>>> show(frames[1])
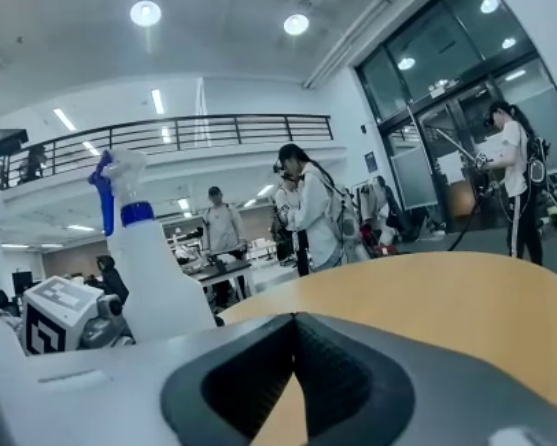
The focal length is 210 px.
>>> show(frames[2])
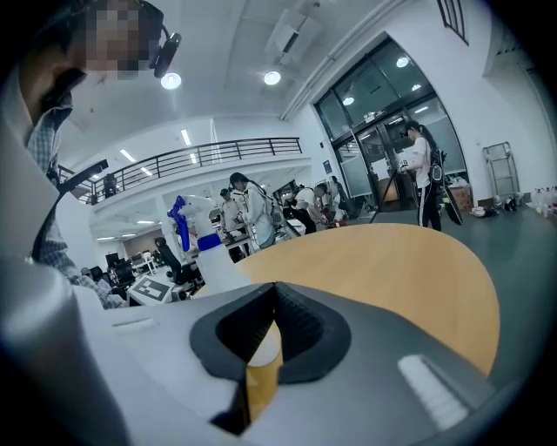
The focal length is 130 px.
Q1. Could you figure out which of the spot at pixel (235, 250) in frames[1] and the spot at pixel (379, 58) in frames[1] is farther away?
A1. spot at pixel (379, 58) in frames[1]

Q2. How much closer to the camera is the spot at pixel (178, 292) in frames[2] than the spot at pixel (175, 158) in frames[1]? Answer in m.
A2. 3.21

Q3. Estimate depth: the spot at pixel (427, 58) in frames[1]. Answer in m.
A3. 2.54

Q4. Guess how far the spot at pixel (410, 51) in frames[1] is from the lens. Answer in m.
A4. 2.71

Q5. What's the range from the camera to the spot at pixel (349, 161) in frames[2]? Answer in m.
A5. 3.39

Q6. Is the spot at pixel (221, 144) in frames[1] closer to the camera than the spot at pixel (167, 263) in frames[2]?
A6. No

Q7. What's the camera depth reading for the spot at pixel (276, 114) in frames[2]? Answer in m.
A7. 3.77

